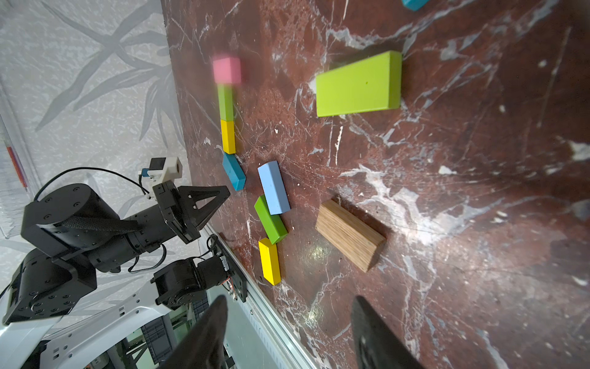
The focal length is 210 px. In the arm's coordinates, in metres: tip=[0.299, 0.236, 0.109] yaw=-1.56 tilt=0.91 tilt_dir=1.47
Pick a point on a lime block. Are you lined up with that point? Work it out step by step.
Lime block: pixel (357, 85)
Going straight down, the gripper lands at: (399, 226)
Gap right in the picture: about -0.038 m
Gap up in the picture: about 0.089 m
Picture right, in the arm's axes = (cos(yaw), sin(yaw)) = (cos(-1.56), sin(-1.56)) = (0.011, -1.000)
Picture up, in the arm's axes = (-sin(yaw), cos(yaw)) = (1.000, 0.011)
Move = gap right * picture right + gap up * picture up = -0.038 * (0.011, -1.000) + 0.089 * (1.000, 0.011) = (0.089, 0.039) m
Goal = tip + move = (0.299, 0.236) + (0.089, 0.039) = (0.388, 0.275) m
Length of the move = sqrt(0.089^2 + 0.039^2) = 0.097 m
Lined up (within 0.02 m)? 0.097 >= 0.02, so no
